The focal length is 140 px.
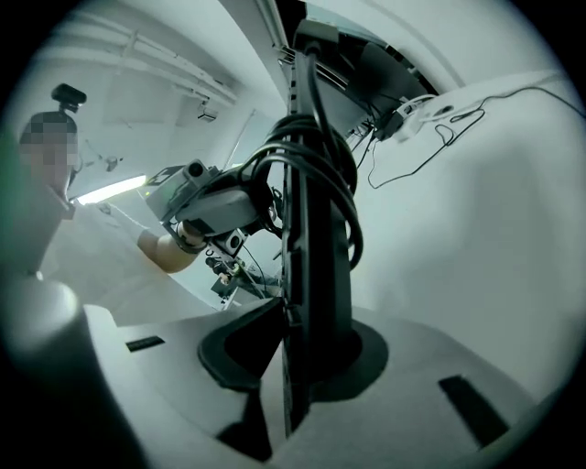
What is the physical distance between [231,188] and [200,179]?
0.086m

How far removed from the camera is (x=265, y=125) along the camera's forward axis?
7.048 feet

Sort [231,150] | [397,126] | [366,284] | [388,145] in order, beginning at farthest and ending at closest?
[231,150]
[388,145]
[397,126]
[366,284]

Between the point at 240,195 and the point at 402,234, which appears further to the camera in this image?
the point at 402,234

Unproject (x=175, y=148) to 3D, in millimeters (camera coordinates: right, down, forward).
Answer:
(-2890, -1984, 2427)

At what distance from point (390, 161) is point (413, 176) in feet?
0.442

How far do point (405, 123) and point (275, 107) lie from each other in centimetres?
262.2

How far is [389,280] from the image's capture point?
15.0 cm

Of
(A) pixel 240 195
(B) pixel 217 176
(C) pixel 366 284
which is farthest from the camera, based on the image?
(C) pixel 366 284

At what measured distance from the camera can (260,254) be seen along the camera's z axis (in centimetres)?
260.1

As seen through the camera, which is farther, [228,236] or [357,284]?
[357,284]

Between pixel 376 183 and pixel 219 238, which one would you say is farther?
pixel 376 183

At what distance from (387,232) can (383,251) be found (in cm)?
3.6

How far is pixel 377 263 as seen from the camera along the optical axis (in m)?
0.185

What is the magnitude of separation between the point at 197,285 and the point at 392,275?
3.808 metres

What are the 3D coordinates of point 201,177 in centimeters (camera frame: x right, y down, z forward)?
(-11.3, -6.5, 14.4)

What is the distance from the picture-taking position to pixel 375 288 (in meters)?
0.163

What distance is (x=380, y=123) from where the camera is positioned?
1.118ft

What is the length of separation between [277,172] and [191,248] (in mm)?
2603

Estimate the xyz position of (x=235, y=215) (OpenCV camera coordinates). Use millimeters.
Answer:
(-43, -11, 96)

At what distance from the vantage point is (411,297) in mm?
112

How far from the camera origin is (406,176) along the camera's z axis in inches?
8.67

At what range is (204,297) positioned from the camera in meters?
2.900
